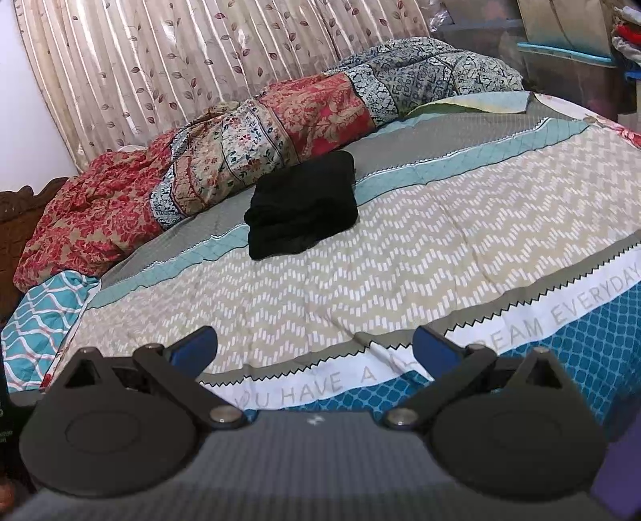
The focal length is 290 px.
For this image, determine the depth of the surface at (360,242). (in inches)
about 15.6 in

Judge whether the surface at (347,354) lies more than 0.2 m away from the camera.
yes

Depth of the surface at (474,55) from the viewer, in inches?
about 24.1 in

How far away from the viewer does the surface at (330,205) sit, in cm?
about 41.6 cm

